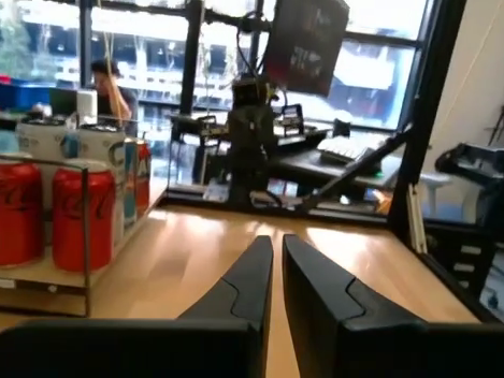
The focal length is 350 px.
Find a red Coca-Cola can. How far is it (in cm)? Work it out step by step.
Pixel: (5, 179)
Opposite edges: (5, 160), (10, 265)
Span in pixels = sqrt((10 - 5)^2 + (265 - 160)^2) = 105 px
True span ≈ 11.6 cm
Distance from the camera = focal length * true span / span in pixels = 350 * 11.6 / 105 = 38.7 cm
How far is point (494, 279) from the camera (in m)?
2.685
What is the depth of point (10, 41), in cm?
333.2
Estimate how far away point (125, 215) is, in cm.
50.9
